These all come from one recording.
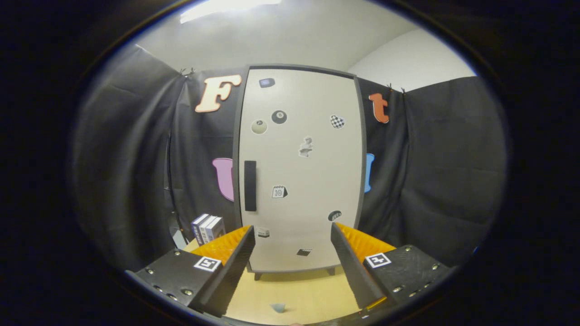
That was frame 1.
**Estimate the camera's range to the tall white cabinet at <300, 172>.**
39.2 cm

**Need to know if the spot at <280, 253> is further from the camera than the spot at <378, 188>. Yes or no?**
no

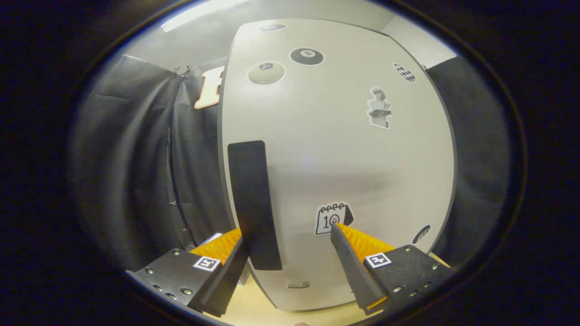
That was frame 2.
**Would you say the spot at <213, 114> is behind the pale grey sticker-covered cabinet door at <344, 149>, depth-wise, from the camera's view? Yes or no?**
yes

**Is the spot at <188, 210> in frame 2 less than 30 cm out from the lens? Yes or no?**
no

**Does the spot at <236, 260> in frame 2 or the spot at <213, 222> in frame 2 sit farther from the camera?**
the spot at <213, 222> in frame 2

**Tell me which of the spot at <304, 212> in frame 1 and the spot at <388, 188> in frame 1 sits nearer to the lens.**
the spot at <304, 212> in frame 1

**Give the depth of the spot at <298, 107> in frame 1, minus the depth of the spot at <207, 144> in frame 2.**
-23.1 cm

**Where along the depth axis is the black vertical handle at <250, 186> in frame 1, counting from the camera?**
37.2 cm

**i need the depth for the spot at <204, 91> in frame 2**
57.9 cm

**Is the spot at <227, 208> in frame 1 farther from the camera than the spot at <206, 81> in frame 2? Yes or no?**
yes

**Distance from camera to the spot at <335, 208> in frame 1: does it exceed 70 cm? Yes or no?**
no

